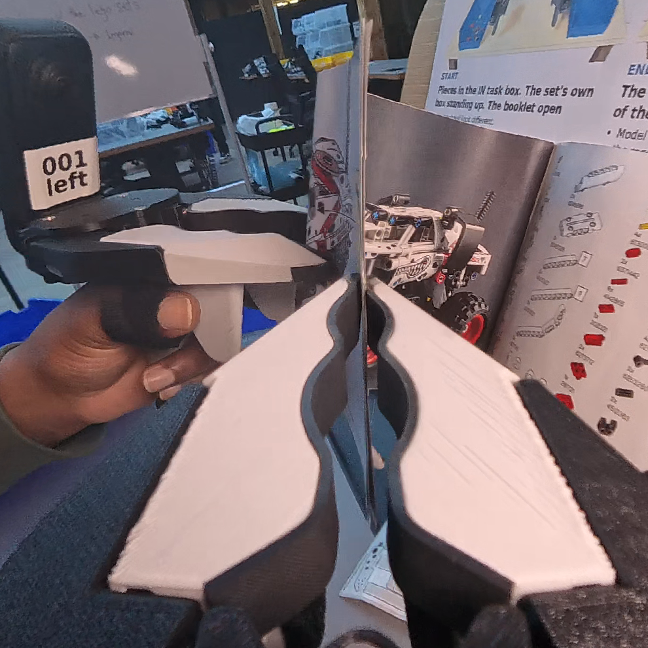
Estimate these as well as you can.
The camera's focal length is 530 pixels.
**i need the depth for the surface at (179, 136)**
289.7 centimetres

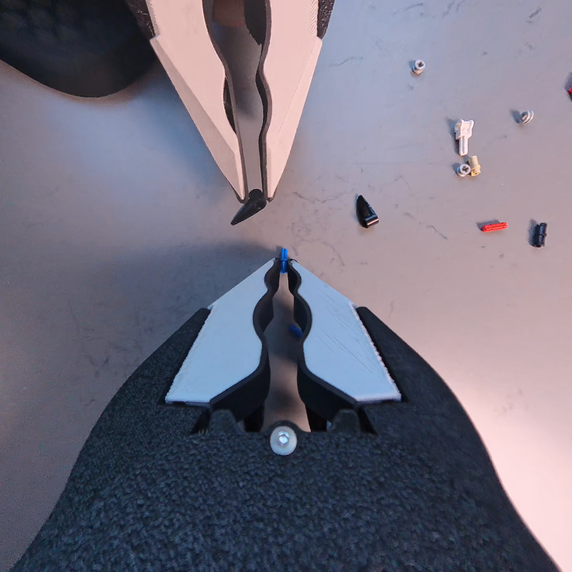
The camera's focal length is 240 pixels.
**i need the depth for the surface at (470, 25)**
18.1 centimetres

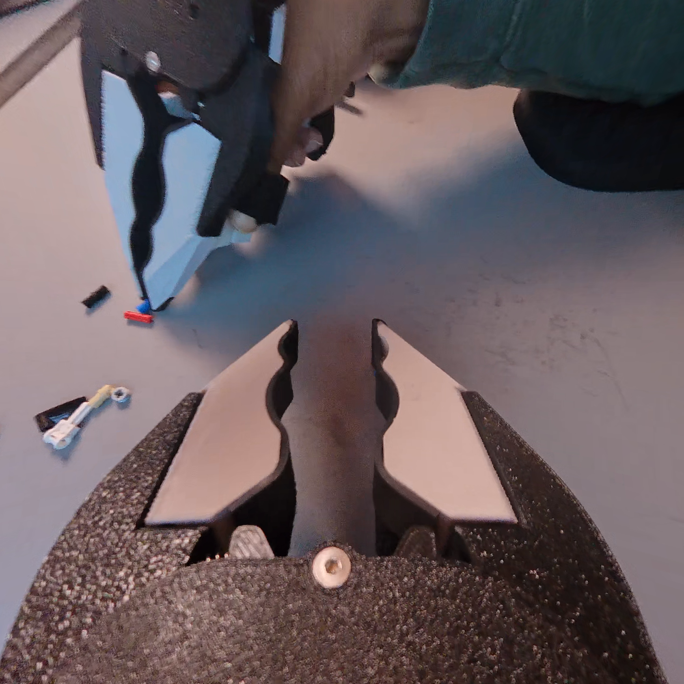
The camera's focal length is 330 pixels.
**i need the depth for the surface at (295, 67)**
14.4 centimetres

